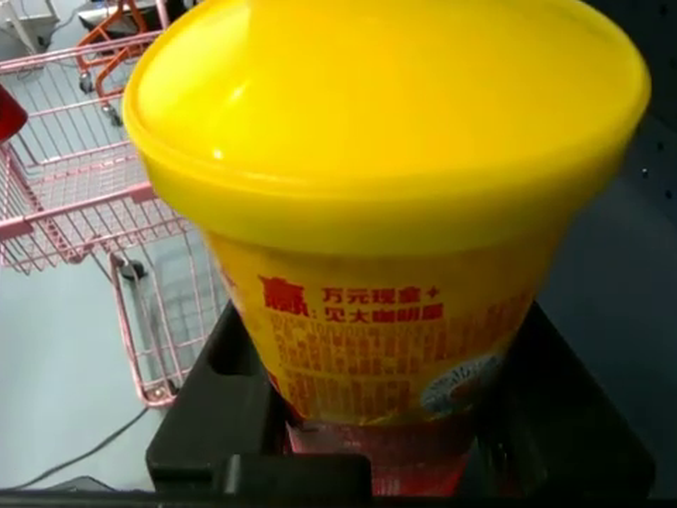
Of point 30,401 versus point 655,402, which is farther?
point 30,401

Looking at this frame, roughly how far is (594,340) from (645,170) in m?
0.163

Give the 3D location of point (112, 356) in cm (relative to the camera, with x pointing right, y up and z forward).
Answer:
(-63.8, -28.9, 129.2)

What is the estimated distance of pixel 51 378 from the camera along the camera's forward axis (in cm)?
128.1

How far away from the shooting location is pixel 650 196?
343 mm

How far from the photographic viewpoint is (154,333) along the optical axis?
1334 millimetres

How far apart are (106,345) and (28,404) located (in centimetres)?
23.9

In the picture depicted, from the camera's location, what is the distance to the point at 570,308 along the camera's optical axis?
0.279m

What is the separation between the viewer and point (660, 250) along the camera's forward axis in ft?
1.019

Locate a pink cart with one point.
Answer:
(68,198)

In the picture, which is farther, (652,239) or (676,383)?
(652,239)

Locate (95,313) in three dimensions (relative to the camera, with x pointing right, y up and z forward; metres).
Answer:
(-0.739, -0.183, 1.392)

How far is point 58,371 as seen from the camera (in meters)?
1.293

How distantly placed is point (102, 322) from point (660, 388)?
1.432 m

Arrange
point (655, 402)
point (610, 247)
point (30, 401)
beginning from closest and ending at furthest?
point (655, 402)
point (610, 247)
point (30, 401)

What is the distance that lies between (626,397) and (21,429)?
1.412 meters

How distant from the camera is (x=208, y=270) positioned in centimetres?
145.5

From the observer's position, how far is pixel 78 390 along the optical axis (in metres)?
1.242
